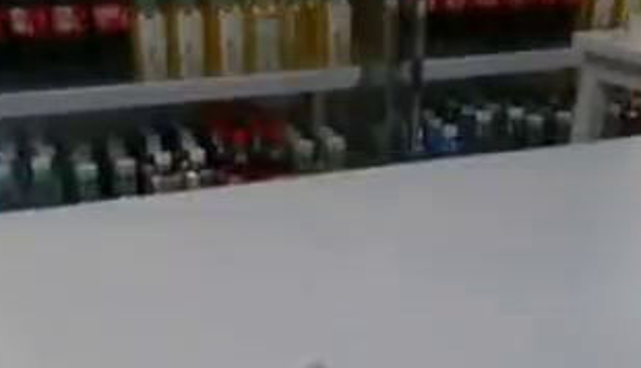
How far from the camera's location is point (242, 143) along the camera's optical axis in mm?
1352

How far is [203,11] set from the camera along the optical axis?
1287 millimetres

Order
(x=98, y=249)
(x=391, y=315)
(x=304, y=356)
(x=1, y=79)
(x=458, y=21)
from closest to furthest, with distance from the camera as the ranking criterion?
1. (x=304, y=356)
2. (x=391, y=315)
3. (x=98, y=249)
4. (x=1, y=79)
5. (x=458, y=21)

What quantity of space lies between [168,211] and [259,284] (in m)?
0.13

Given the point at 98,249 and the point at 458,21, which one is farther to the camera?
the point at 458,21

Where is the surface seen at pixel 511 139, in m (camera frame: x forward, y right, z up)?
(1.584, 0.425, 0.096)

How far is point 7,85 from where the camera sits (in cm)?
117.0

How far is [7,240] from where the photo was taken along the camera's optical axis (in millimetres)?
457

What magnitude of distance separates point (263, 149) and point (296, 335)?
3.446 ft

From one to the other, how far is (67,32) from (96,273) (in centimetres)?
88.4

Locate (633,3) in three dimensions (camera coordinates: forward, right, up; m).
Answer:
(1.592, 0.685, 0.394)

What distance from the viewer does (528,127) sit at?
5.186 ft

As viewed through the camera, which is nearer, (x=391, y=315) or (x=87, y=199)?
(x=391, y=315)

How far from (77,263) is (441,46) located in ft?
3.84

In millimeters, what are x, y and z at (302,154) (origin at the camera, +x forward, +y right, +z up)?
(1401, -39, 58)

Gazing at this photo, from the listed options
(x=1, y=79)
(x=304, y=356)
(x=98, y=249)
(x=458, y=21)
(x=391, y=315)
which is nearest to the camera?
(x=304, y=356)

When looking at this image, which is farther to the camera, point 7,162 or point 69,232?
point 7,162

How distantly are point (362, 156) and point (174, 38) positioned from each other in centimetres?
45.6

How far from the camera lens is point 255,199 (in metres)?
0.53

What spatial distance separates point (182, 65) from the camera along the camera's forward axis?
1.27 m

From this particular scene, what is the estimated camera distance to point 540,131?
5.210ft

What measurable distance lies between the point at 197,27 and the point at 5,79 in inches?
13.94

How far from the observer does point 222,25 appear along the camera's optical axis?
1.28 meters
